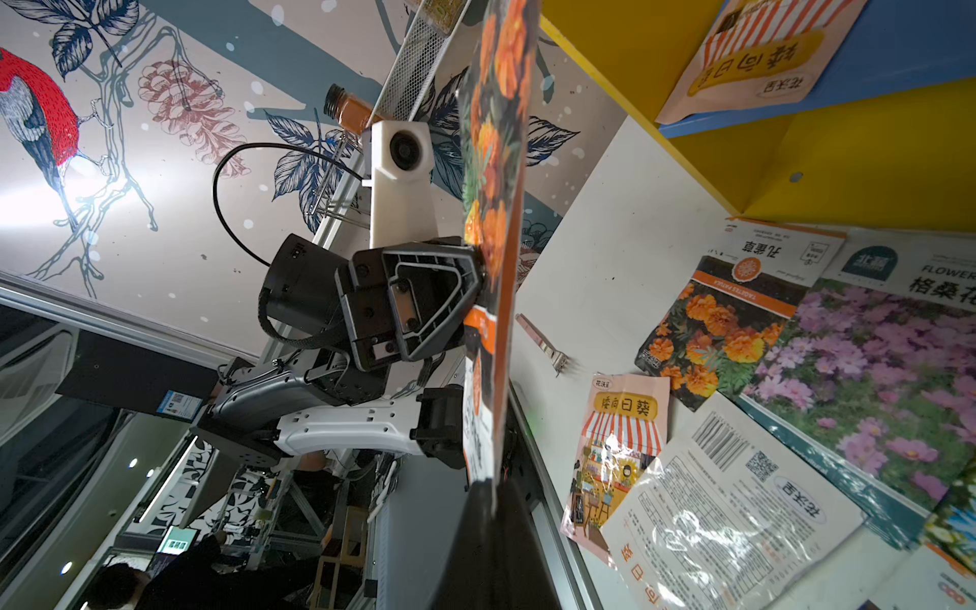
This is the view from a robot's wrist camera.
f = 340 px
The glossy marigold-print seed packet located at (713, 337) is the target; the vertical direction the pink striped packet located at (770, 45) needs to travel in the image is down.
toward the glossy marigold-print seed packet located at (713, 337), the camera-relative depth direction for the pink striped packet located at (770, 45): farther
In order to be centred horizontally, the glossy marigold-print seed packet located at (713, 337) would have to be shifted to the left.
